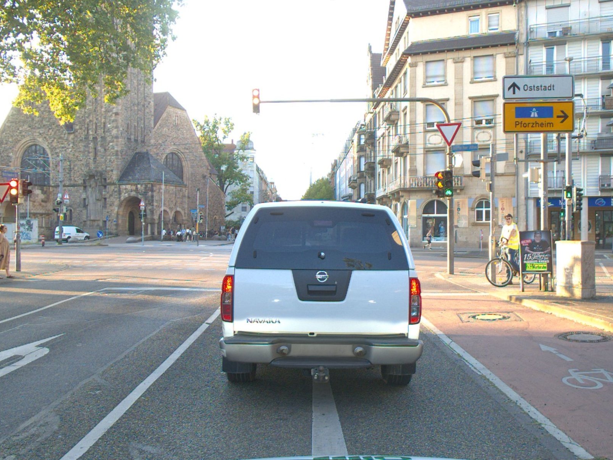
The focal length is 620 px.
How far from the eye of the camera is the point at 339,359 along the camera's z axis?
5247mm

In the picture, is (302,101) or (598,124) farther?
(598,124)

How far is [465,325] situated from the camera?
31.6 feet

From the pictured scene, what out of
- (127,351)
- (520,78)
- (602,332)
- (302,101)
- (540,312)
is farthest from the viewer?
(302,101)

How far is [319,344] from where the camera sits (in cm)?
524

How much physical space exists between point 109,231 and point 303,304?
62.4 metres

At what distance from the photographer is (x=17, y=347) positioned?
27.0 ft

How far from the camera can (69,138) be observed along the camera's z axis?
80.1 meters

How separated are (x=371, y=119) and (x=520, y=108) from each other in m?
66.6

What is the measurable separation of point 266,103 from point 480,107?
1242 inches

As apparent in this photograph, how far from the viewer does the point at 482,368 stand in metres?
6.97

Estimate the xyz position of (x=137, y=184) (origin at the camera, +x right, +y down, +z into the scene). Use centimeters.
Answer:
(-2041, -526, 7568)

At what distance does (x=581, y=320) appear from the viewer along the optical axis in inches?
375

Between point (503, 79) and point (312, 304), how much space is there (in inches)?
373

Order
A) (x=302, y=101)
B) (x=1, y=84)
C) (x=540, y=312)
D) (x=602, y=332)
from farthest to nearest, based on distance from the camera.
(x=1, y=84)
(x=302, y=101)
(x=540, y=312)
(x=602, y=332)

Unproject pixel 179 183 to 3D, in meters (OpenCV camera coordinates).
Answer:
(-16.27, -5.66, 79.71)

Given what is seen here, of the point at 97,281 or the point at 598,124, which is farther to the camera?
the point at 598,124

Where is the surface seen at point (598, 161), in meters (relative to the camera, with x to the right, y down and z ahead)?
(21.93, -4.88, 45.64)

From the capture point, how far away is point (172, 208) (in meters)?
78.1

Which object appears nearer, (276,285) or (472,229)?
(276,285)

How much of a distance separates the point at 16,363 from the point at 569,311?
810cm

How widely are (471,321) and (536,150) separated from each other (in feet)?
134

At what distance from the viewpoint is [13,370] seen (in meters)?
6.80
